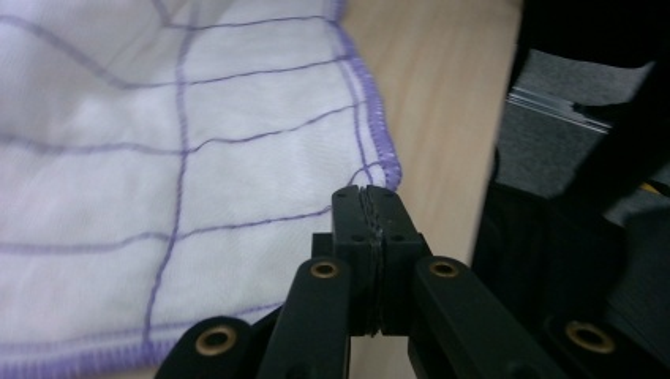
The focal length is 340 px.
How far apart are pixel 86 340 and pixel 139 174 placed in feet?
0.21

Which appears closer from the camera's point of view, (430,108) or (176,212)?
(176,212)

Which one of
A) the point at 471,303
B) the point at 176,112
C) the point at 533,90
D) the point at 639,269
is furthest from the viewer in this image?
the point at 533,90

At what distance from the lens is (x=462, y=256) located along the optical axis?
139mm

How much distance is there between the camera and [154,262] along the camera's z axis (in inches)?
4.97

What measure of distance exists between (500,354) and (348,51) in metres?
0.18

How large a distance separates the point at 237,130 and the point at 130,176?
5.0cm

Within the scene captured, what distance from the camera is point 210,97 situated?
0.17m

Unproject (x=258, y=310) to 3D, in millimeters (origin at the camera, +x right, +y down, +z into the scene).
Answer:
(-23, 37, 104)

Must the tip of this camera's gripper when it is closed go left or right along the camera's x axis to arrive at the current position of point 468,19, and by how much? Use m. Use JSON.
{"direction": "right", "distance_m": 0.078}

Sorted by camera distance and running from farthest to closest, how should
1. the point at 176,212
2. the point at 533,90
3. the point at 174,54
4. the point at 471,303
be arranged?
the point at 533,90 > the point at 174,54 > the point at 176,212 > the point at 471,303

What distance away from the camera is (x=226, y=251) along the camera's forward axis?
13.1cm

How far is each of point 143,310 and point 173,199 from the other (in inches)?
1.72

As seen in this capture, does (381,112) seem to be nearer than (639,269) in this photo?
Yes

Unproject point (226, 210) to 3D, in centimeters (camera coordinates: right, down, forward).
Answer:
(-4.4, 0.9, 14.0)

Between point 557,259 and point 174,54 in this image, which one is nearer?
point 174,54

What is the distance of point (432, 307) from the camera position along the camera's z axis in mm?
62

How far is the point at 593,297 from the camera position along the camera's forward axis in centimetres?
22.5

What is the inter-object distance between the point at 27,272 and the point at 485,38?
0.844 feet

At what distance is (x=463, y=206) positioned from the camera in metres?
0.15

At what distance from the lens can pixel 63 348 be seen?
110 millimetres

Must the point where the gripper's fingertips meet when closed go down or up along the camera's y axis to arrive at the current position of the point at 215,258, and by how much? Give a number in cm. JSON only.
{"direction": "down", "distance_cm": 1.8}

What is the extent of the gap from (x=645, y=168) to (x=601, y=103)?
35.90 inches

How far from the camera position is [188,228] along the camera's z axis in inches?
5.29

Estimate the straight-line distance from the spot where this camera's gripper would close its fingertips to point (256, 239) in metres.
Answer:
0.05

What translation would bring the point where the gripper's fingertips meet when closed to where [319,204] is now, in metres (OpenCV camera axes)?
(-0.016, -0.002, 0.026)

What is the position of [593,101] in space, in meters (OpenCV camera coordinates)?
(0.773, -0.264, 1.018)
